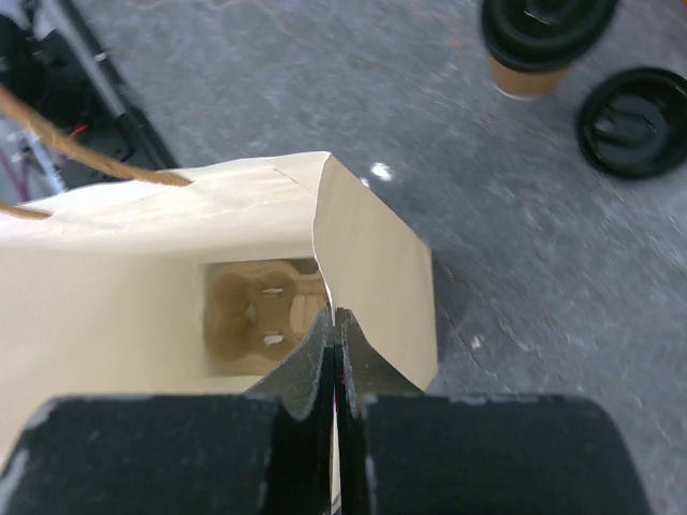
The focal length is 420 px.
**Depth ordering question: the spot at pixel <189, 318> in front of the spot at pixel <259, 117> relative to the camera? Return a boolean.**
true

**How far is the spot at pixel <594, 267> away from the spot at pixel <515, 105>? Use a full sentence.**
A straight line from the spot at pixel <594, 267> to the spot at pixel <515, 105> would be 158 millimetres long.

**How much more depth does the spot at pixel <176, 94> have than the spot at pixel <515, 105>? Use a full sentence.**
The depth gap between the spot at pixel <515, 105> and the farther spot at pixel <176, 94> is 96 millimetres.

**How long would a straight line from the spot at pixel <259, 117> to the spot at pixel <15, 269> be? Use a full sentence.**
The real-world distance between the spot at pixel <259, 117> and the spot at pixel <15, 269> is approximately 275 millimetres.

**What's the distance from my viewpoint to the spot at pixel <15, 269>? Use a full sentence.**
The z-distance from the camera to the spot at pixel <15, 269> is 238 millimetres.

